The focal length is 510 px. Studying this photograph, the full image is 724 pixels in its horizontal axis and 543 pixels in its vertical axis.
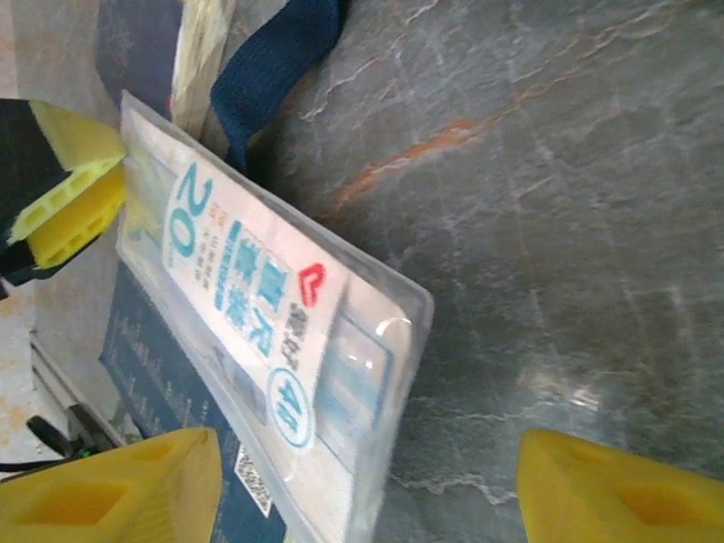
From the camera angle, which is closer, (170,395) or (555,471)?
(555,471)

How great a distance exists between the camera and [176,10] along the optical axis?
7.78 inches

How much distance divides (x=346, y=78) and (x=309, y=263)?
0.057 meters

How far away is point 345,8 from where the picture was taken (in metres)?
0.139

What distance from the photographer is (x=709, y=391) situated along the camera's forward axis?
0.083m

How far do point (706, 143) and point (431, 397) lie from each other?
8.3 centimetres

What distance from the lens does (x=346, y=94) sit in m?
0.143

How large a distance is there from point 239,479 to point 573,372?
0.482 ft

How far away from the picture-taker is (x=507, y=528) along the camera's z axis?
0.384 feet

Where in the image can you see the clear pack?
(272, 332)

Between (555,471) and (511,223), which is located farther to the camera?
(511,223)

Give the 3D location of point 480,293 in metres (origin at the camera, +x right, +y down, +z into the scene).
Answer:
(0.027, 0.005, 0.116)

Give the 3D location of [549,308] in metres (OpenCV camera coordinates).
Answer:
(0.039, 0.008, 0.103)

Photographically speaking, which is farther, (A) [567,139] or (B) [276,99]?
(B) [276,99]

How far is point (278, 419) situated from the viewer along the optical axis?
0.470ft

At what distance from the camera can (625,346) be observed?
9.3 cm

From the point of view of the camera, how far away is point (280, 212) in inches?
5.38

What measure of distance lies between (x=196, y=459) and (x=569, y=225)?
3.15 inches
